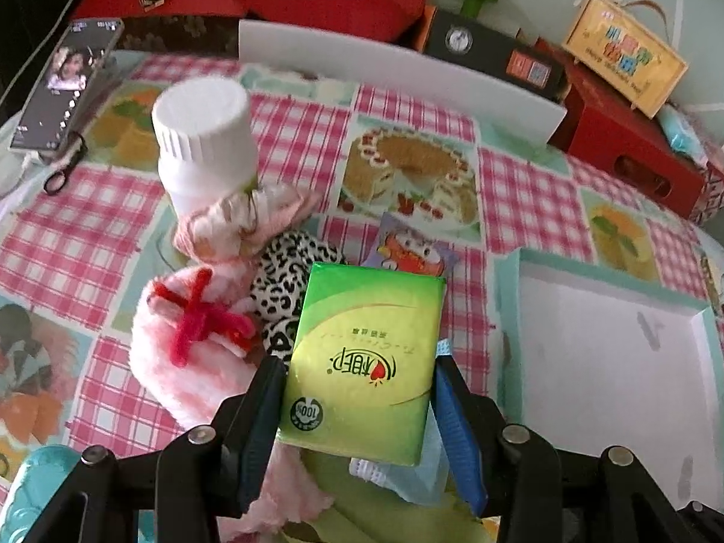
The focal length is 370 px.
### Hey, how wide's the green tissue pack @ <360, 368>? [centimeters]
4.4 cm

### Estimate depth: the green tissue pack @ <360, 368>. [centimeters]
11.1 cm

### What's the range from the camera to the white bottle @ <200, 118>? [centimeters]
15.1 cm

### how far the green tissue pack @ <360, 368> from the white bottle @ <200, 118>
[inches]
5.2 in

